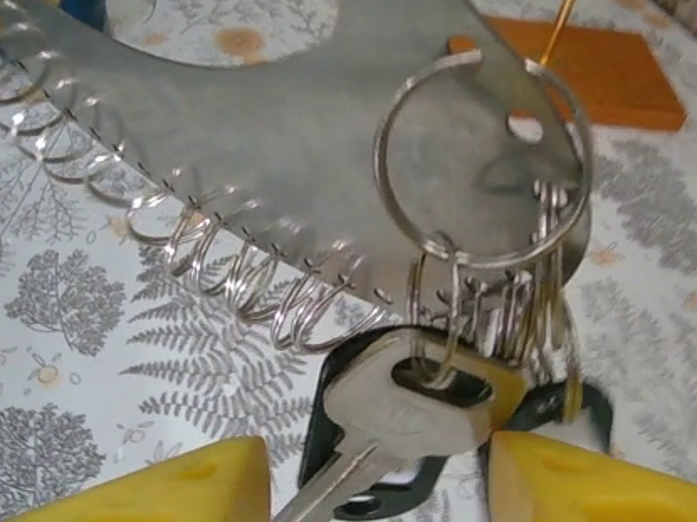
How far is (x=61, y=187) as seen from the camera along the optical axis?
0.409m

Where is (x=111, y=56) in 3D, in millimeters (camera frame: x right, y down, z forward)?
(-43, -37, 118)

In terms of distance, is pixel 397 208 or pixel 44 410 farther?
pixel 44 410

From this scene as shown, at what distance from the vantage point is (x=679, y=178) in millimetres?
480

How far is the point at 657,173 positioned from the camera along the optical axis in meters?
0.480

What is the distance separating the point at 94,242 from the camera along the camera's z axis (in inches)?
15.19

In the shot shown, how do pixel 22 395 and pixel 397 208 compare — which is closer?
pixel 397 208

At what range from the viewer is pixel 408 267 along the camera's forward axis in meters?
0.087

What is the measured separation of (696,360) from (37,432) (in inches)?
13.95

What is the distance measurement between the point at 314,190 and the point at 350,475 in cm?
5.2

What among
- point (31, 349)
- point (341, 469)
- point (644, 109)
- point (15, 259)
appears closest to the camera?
point (341, 469)

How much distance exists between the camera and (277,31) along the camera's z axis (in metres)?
0.541

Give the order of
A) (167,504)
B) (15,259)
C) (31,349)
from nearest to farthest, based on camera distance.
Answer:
(167,504)
(31,349)
(15,259)

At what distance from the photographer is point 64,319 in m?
0.352

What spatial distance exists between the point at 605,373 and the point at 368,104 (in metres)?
0.336

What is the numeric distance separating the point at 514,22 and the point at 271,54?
0.709ft

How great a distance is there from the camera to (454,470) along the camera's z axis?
0.324 metres

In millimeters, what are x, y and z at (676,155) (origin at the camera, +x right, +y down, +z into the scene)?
(257, -83, 498)

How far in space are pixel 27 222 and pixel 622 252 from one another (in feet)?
1.218

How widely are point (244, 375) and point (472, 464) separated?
12.3 cm

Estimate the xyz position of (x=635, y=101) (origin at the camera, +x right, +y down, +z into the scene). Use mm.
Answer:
(229, -127, 506)

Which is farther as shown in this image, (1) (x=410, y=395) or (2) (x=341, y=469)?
(2) (x=341, y=469)

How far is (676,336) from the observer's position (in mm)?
388
